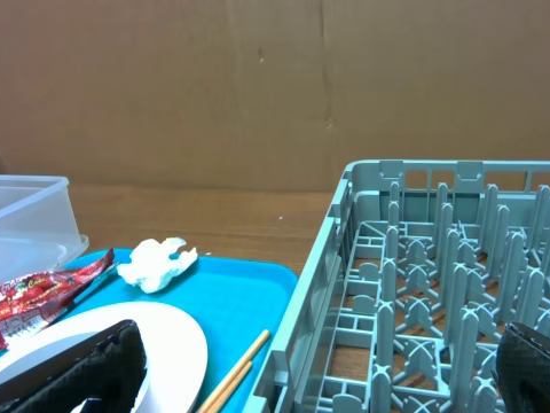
does the plate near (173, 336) fall within 20 centimeters of gripper tips
(Y/N)
Answer: N.
Should the hand be moved left or right to match up with the white tissue?
Answer: Left.
how far ahead of the gripper tips is the red wrapper along its axis
Answer: Around 20.9 centimeters.
